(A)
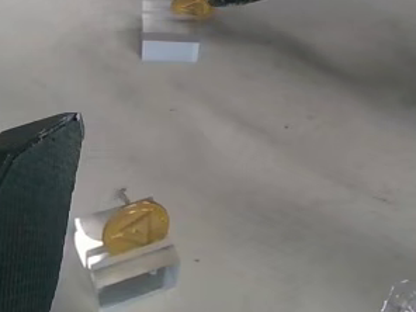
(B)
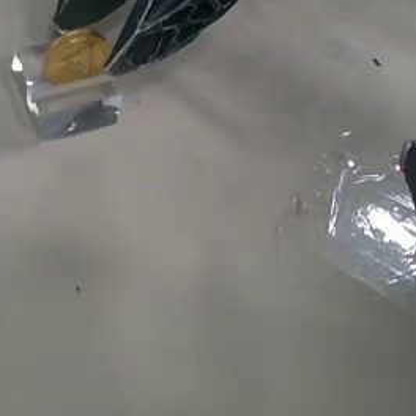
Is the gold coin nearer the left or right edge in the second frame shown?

left

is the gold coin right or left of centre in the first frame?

left

